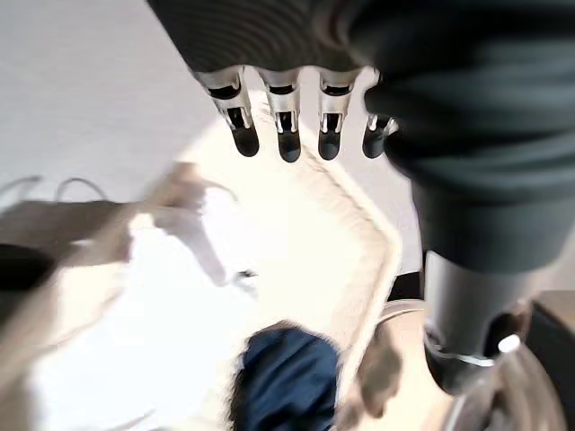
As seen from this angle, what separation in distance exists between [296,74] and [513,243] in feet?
0.348

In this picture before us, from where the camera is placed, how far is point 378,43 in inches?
2.43

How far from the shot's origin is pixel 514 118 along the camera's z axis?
5.7 cm

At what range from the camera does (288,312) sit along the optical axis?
40.8 cm

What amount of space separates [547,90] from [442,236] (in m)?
0.043

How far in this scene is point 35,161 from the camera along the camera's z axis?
0.451 metres

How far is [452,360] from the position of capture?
0.454ft

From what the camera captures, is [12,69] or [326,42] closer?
[326,42]

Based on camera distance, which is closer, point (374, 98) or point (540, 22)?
point (540, 22)

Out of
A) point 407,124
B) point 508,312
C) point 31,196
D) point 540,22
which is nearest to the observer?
point 540,22

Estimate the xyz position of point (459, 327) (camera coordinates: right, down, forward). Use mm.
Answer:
(63, 37, 109)

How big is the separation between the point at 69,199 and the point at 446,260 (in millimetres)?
557

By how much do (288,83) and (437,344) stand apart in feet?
0.467

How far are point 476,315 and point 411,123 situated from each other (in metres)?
0.074

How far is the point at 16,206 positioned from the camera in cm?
42.9

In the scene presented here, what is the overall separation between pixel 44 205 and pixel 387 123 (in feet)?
1.746

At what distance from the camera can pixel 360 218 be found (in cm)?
46.7

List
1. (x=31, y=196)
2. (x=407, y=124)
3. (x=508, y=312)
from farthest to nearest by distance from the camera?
(x=31, y=196), (x=508, y=312), (x=407, y=124)

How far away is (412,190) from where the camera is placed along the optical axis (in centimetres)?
8.7

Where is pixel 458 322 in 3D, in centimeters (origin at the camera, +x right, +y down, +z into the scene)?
(6.2, 3.5, 10.8)

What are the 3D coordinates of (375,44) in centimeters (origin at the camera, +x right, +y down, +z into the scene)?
(1.8, -4.1, 6.2)

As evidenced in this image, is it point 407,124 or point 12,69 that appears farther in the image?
point 12,69

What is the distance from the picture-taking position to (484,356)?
0.122 meters
